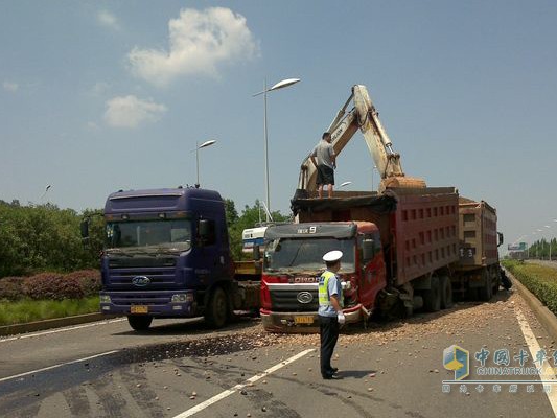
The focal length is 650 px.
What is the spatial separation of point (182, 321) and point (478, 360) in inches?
406

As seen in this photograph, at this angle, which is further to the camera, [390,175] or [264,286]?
[390,175]

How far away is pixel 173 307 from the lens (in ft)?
45.6

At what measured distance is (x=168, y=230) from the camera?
14173 millimetres

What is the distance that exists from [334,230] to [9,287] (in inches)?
401

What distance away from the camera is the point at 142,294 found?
46.1 feet

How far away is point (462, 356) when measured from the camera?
31.2 ft

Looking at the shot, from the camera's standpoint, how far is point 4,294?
1762cm

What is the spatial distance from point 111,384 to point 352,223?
5908mm

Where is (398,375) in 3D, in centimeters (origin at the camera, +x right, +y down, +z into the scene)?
(159, 221, 851)

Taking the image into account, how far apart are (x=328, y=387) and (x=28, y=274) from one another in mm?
19065

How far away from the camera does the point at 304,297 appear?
1198 centimetres

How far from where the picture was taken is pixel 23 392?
27.1ft

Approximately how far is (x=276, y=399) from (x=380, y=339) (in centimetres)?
482

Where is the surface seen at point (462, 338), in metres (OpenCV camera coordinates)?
(3.37, 2.37, 11.77)

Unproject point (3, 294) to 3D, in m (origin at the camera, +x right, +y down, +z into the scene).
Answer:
(-7.41, 2.30, 17.59)

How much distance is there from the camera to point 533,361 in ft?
30.6

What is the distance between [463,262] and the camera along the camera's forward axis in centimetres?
2064

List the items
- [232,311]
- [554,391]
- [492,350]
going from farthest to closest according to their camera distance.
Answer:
[232,311] → [492,350] → [554,391]

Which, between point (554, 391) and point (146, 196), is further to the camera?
point (146, 196)

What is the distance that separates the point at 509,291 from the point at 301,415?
23897 millimetres

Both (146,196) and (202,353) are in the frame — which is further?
(146,196)

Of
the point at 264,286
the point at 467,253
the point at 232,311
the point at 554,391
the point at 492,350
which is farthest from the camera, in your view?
the point at 467,253
